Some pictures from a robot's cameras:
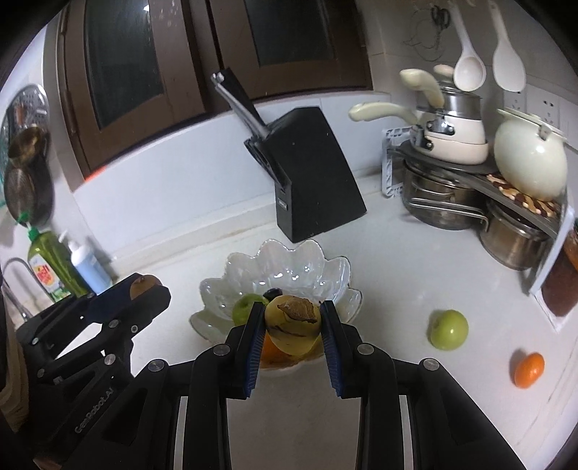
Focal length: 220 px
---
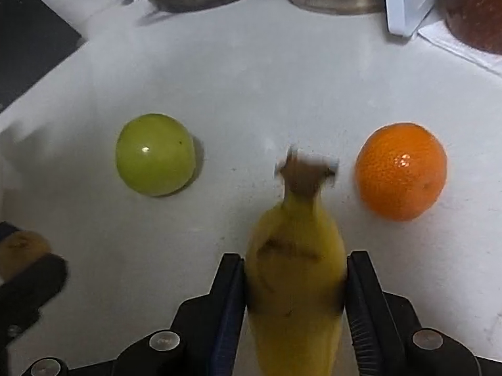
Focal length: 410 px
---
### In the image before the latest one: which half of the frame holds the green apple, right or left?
right

